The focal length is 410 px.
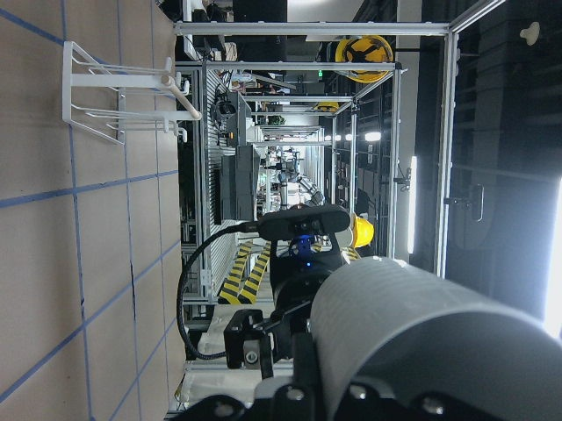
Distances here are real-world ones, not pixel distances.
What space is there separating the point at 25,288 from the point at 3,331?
0.065m

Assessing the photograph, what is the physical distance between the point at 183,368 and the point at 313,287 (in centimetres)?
129.9

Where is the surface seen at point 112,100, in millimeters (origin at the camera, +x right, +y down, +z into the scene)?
(-357, -234, 853)

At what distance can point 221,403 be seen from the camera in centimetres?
10.5

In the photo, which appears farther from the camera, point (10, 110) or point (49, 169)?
point (49, 169)

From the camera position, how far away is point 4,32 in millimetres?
516

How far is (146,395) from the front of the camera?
1.070 meters

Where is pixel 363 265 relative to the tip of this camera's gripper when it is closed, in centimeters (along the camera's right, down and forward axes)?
(2.3, -3.4, 1.7)

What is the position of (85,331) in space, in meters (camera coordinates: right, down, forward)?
(-0.358, 0.217, 0.736)

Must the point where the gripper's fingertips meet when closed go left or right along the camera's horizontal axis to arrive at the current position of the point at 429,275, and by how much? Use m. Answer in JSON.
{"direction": "right", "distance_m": 0.044}

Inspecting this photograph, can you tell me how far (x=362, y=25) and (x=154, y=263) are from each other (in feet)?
3.230

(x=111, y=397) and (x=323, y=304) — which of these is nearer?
(x=323, y=304)

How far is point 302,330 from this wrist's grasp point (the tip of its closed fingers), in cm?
14.9

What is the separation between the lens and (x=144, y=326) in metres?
1.054

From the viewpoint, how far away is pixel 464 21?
122.0 cm

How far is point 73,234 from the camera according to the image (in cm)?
69.2

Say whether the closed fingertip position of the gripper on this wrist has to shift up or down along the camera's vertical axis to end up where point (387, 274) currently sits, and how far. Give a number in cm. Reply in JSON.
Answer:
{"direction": "up", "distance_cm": 3.3}

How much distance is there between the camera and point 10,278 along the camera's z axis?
52.9 centimetres

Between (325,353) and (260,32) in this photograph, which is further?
(260,32)

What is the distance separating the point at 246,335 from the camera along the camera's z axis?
0.287m

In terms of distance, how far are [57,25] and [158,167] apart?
0.561 metres

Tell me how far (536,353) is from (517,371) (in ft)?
0.044

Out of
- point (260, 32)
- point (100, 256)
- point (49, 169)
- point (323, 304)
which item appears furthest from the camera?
point (260, 32)

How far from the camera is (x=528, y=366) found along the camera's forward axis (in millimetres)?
139

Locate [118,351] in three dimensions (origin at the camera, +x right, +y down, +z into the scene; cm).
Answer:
(-35.9, 30.4, 88.9)

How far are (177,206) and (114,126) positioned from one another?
55.1 cm

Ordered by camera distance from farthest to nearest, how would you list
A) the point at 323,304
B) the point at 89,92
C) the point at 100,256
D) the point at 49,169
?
1. the point at 100,256
2. the point at 89,92
3. the point at 49,169
4. the point at 323,304
